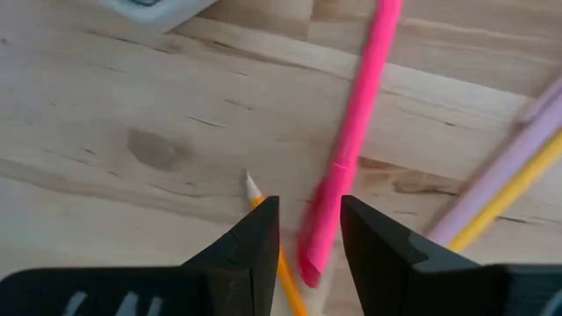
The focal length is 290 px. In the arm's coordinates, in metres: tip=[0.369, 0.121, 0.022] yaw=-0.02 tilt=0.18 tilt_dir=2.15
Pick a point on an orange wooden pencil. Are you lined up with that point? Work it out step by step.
Orange wooden pencil: at (288, 283)
Spot straight below the gripper: (313, 183)
Offset right in the image ≈ -0.012 m
Offset up in the image ≈ -0.054 m
Image right, in the arm's axes = (cos(yaw), sin(yaw)) = (cos(-0.02), sin(-0.02)) = (1.000, -0.020)
Image up, in the arm's axes = (-sin(yaw), cos(yaw)) = (0.020, 1.000)
Move = offset right × image right + offset up × image up = -0.012 × (1.000, -0.020) + (-0.054) × (0.020, 1.000) = (-0.013, -0.054) m
New position = tip + move = (0.369, 0.121) + (-0.013, -0.054) = (0.356, 0.067) m
Distance to move = √((-0.013)² + (-0.054)²) = 0.056 m
Lined up (within 0.02 m)? 0.056 ≥ 0.02, so no
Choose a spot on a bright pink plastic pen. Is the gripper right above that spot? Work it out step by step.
Bright pink plastic pen: at (356, 132)
Spot straight below the gripper: (313, 183)
Offset right in the image ≈ 0.019 m
Offset up in the image ≈ 0.025 m
Image right, in the arm's axes = (cos(yaw), sin(yaw)) = (cos(-0.02), sin(-0.02)) = (1.000, -0.020)
Image up, in the arm's axes = (-sin(yaw), cos(yaw)) = (0.020, 1.000)
Move = offset right × image right + offset up × image up = 0.019 × (1.000, -0.020) + 0.025 × (0.020, 1.000) = (0.019, 0.025) m
New position = tip + move = (0.369, 0.121) + (0.019, 0.025) = (0.388, 0.146) m
Distance to move = √(0.019² + 0.025²) = 0.031 m
Lined up (within 0.02 m)? 0.031 ≥ 0.02, so no
